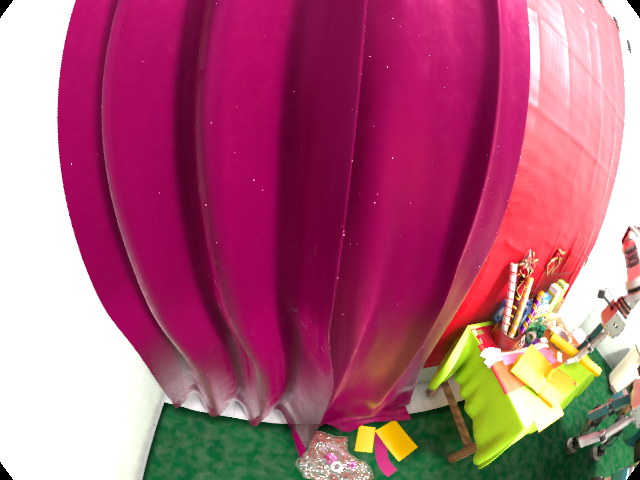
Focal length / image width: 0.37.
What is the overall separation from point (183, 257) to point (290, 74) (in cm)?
37.4

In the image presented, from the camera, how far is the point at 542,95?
325 millimetres

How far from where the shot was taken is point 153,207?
0.314 metres

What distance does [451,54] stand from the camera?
28.5 cm

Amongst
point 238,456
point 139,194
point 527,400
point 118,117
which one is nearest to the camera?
point 118,117

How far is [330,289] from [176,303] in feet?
1.037

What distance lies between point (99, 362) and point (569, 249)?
1684mm

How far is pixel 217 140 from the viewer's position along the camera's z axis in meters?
0.252

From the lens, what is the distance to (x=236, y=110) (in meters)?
0.253

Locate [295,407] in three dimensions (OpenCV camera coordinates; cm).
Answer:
(-8.3, 57.1, 65.6)

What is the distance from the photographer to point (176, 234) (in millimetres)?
372

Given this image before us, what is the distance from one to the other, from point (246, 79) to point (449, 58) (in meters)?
0.354

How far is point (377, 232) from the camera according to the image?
0.404m

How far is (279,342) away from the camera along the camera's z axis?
1.667 feet

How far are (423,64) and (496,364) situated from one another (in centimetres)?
77.4

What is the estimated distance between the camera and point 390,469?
522 millimetres

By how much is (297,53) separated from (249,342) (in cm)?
52.1

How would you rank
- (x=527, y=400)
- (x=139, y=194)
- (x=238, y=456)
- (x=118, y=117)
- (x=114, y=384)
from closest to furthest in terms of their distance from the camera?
(x=118, y=117) → (x=139, y=194) → (x=527, y=400) → (x=114, y=384) → (x=238, y=456)

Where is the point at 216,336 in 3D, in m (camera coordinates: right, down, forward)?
(-0.258, 0.241, 0.512)

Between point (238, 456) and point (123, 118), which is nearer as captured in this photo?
point (123, 118)

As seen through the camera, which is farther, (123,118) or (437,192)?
(437,192)

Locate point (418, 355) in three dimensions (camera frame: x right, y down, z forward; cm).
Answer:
(32.3, 37.9, 65.9)
